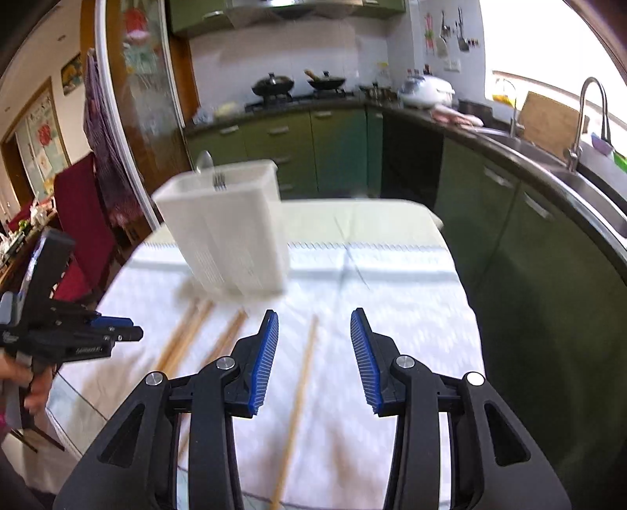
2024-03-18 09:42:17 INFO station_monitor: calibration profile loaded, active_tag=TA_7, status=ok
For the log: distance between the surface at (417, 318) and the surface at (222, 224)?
about 24.1 cm
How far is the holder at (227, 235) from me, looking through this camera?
about 24.8 cm
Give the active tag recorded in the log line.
The active tag is TA_7.
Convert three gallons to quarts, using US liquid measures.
Three US gallons equal 12 quarts.
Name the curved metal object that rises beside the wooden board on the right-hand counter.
It is a kitchen faucet.
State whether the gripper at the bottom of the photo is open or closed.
The gripper is open, with its two jaws apart.
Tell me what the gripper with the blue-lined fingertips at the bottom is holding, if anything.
It isn't holding anything.
